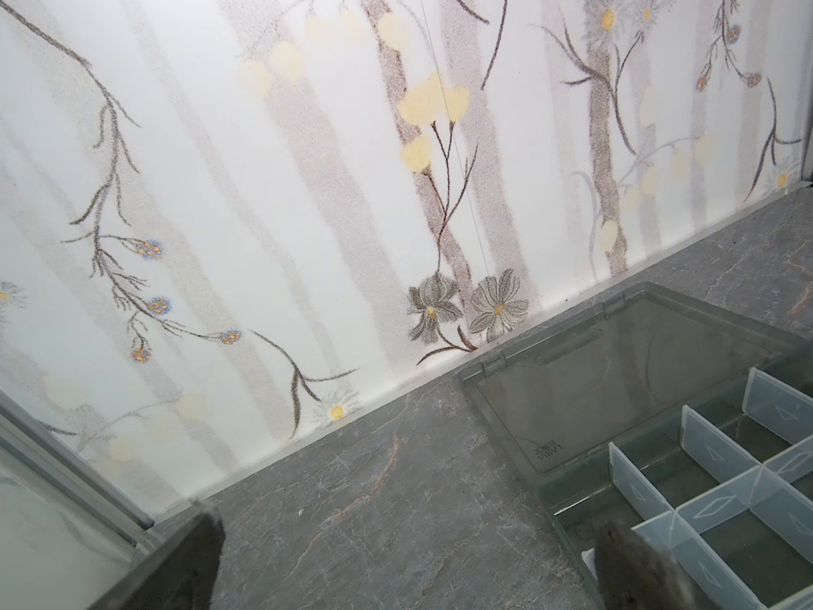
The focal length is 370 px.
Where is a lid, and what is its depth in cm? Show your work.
Location: (575, 384)
Edge pixels: (491, 430), (720, 308)
Apparent size = √((720 - 491)² + (430 - 308)²) = 259 px
Actual size ≈ 30.7 cm
Distance = focal length · actual size / apparent size = 370 · 30.7 / 259 = 43.9 cm
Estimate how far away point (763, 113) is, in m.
0.592
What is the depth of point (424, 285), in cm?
53.5
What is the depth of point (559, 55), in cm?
46.9
